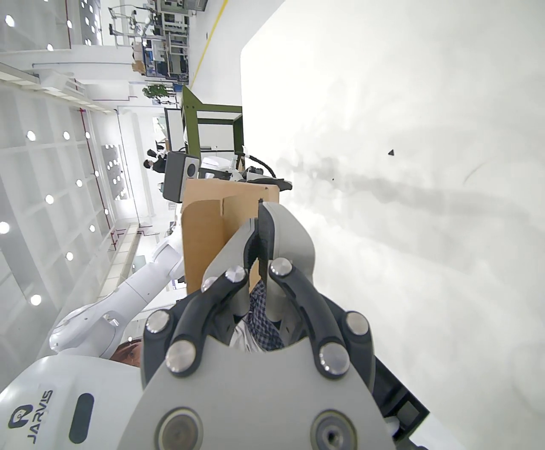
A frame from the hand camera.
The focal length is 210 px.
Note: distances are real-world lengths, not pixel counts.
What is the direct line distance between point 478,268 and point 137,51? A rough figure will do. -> 5912 mm
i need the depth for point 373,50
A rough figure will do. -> 238 mm
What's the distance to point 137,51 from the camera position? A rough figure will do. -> 3975 mm
